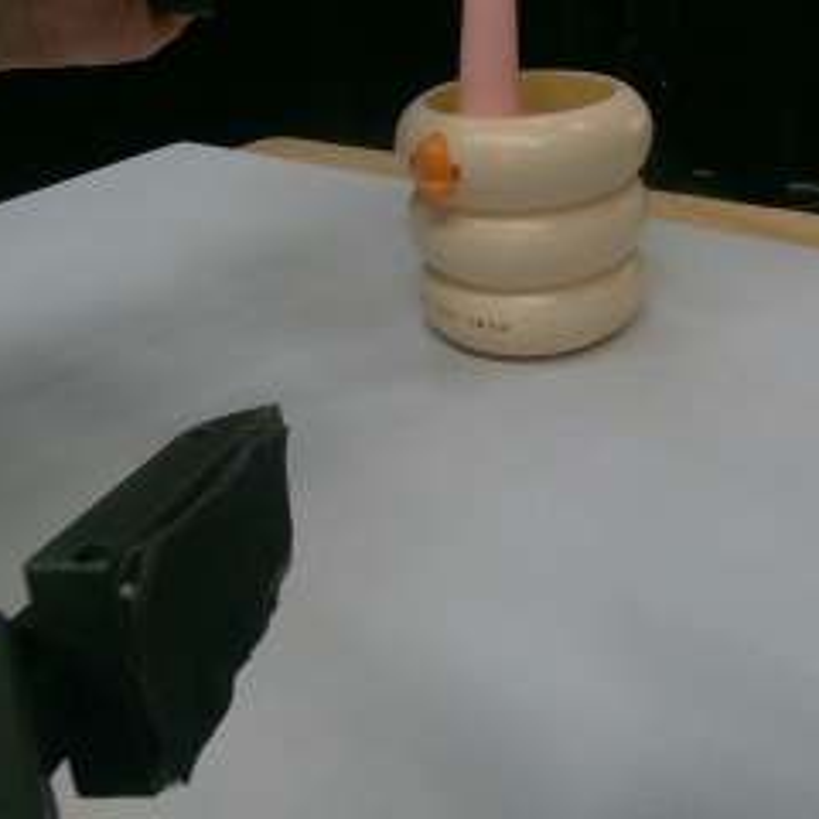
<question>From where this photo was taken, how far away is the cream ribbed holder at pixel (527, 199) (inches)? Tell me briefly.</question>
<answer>Depth: 10.7 inches.</answer>
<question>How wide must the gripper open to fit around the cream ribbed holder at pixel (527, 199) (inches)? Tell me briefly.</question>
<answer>3.7 inches wide.</answer>
